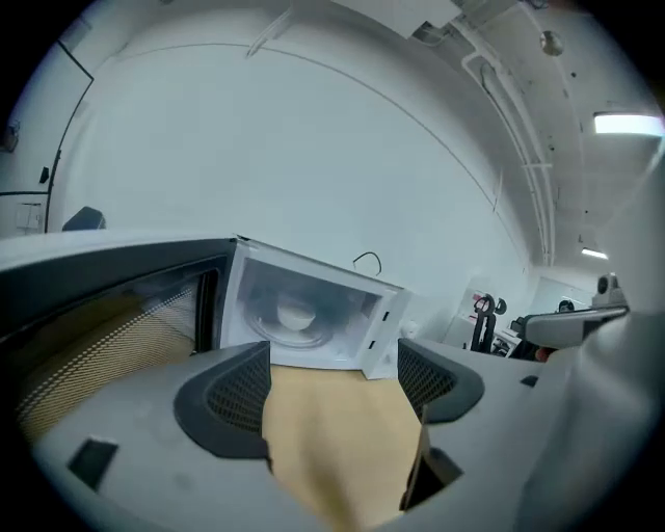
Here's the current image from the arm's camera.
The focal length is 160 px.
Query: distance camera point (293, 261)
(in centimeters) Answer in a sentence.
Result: The distance between the lens and point (293, 261) is 24.5 cm.
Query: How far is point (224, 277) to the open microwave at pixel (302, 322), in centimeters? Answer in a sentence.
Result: As the crow flies, point (224, 277) to the open microwave at pixel (302, 322) is 20.6 cm.
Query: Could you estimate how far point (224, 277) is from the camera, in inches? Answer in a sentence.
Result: Point (224, 277) appears at a camera distance of 7.6 in.
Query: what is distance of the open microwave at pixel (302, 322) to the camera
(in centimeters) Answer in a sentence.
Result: In camera coordinates, the open microwave at pixel (302, 322) has a depth of 34.4 cm.
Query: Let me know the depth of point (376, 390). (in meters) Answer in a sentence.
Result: The depth of point (376, 390) is 0.293 m.
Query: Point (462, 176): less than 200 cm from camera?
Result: Yep
